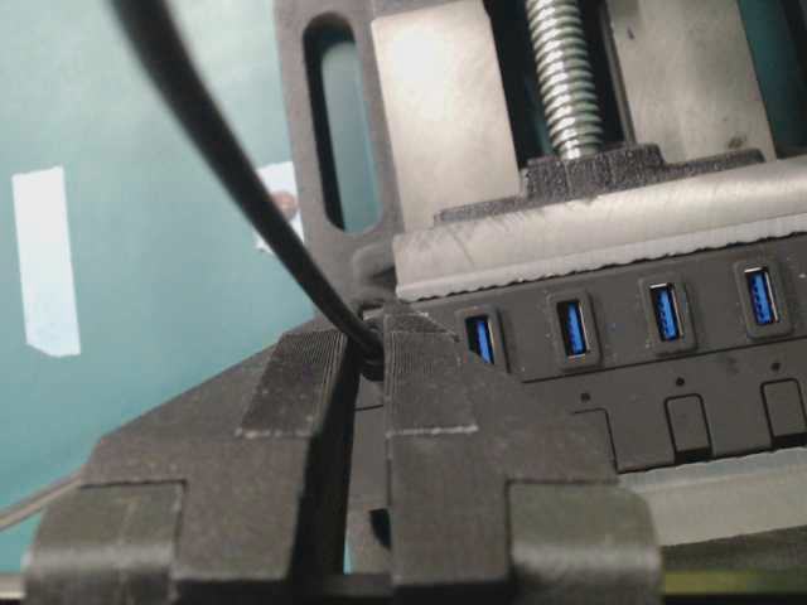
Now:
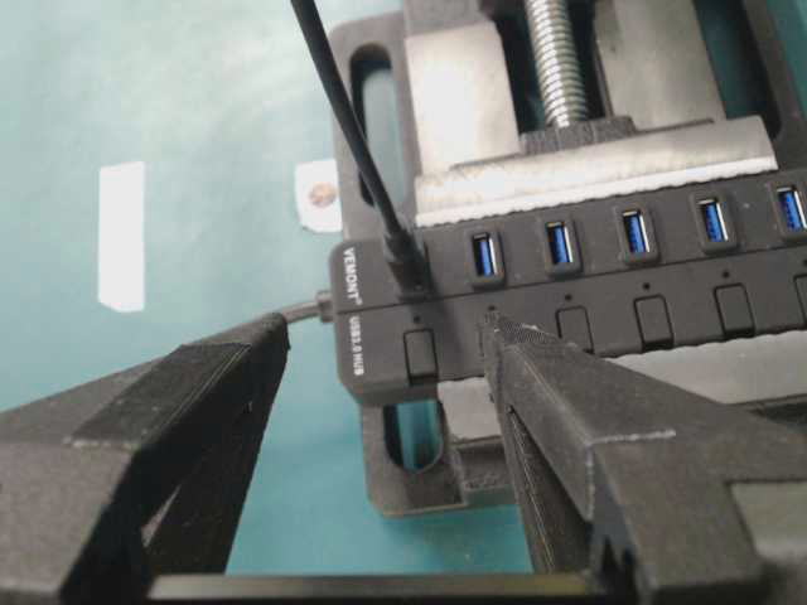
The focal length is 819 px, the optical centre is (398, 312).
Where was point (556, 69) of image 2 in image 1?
[563, 77]
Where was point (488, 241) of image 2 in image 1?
[486, 323]
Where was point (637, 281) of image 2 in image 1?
[669, 376]
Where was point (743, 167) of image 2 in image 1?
[798, 222]
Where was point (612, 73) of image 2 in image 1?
[629, 68]
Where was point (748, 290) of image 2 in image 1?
[801, 386]
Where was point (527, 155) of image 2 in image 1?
[530, 201]
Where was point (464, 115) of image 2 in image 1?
[448, 125]
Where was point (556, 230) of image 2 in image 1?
[569, 308]
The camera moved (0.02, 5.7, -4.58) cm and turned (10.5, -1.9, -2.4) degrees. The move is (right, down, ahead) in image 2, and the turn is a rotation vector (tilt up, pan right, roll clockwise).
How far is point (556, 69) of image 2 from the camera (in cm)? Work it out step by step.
Match in image 1: (563, 77)
Lens distortion: small
Corrected for the turn = (563, 77) rotated by (-10.5, 1.9, 2.4) degrees = (592, 239)
Disparity in y = 239 - 69 = 170 px
Pixels from centre = 239 - 312 = -73 px
Depth = (focal length × move down - pixels from centre × move ahead) / disparity = (819 × 5.7 - (-73) × (-4.58)) / 170 = (4668.3 - 334.34) / 170 = 4333.96 / 170 = 25.5 cm
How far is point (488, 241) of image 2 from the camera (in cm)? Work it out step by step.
Match in image 1: (486, 323)
Lens distortion: small
Corrected for the turn = (486, 323) rotated by (-10.5, 1.9, 2.4) degrees = (512, 480)
Disparity in y = 480 - 241 = 239 px
Pixels from centre = 480 - 312 = 168 px
Depth = (focal length × move down - pixels from centre × move ahead) / disparity = (819 × 5.7 - 168 × (-4.58)) / 239 = (4668.3 - (-769.44)) / 239 = 5437.74 / 239 = 22.8 cm
